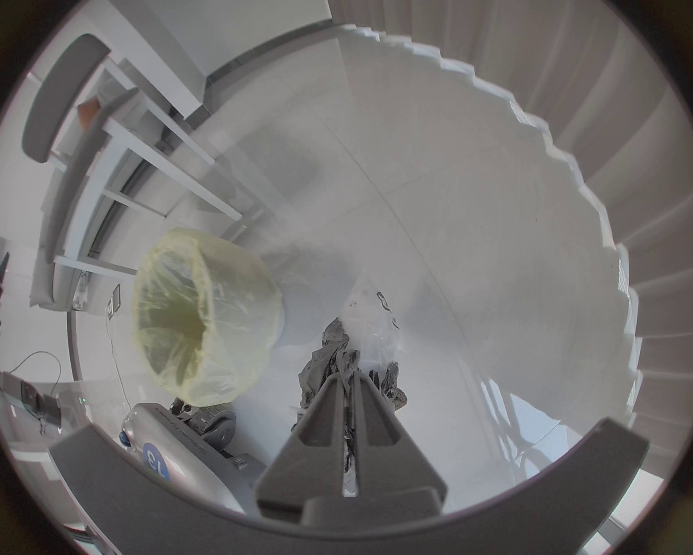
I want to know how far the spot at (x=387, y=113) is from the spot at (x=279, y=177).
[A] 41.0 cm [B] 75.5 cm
A
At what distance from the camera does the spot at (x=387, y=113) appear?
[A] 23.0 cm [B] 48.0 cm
B
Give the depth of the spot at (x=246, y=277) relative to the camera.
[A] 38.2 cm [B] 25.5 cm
B
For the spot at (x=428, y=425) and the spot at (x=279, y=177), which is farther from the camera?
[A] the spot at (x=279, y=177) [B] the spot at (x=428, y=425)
A
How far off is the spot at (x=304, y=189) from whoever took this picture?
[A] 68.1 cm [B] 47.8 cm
B
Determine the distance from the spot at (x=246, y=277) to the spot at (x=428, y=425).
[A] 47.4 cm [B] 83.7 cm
A
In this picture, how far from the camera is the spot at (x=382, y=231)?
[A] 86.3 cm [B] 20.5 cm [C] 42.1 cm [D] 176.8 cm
C
